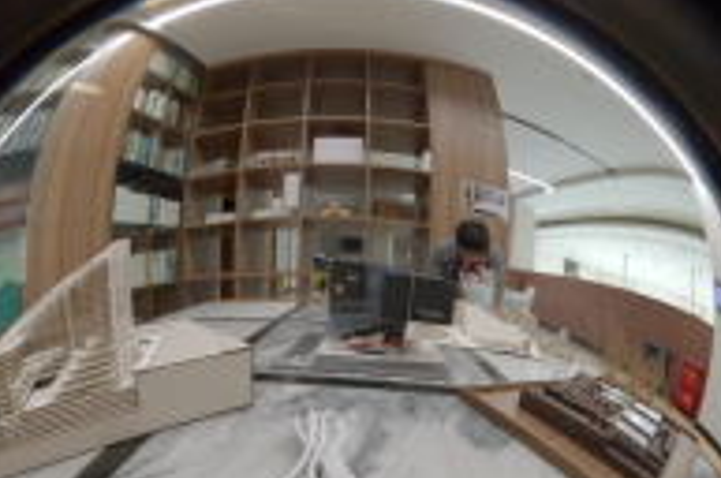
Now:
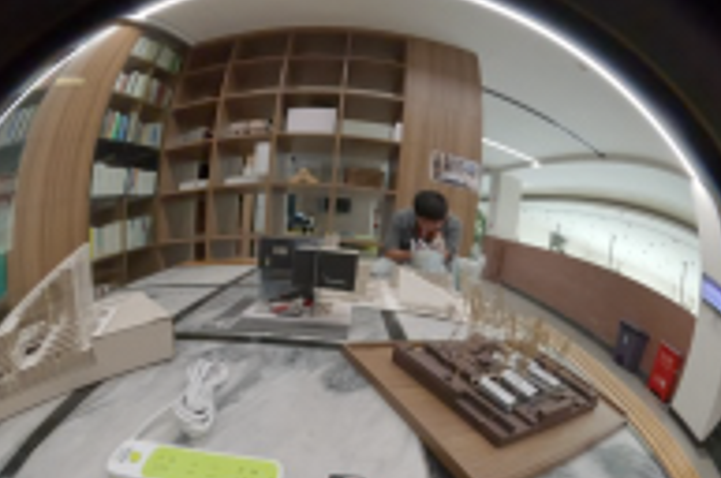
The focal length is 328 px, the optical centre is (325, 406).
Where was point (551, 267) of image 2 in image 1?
[571, 294]
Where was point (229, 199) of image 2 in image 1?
[257, 234]
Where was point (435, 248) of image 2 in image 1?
[485, 281]
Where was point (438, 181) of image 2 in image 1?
[470, 211]
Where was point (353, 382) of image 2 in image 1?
[495, 436]
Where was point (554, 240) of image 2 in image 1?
[568, 267]
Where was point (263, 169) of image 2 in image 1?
[293, 202]
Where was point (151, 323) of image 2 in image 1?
[222, 355]
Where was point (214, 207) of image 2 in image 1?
[242, 242]
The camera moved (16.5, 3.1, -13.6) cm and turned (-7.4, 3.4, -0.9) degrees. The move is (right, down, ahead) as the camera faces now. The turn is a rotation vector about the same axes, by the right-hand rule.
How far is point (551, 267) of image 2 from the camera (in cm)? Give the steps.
In image 1: (571, 294)
Lens distortion: too large to triangulate
Estimated depth ≈ 466.3 cm
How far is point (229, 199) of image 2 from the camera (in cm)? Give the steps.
In image 1: (257, 234)
Lens distortion: too large to triangulate
Estimated depth ≈ 264.0 cm
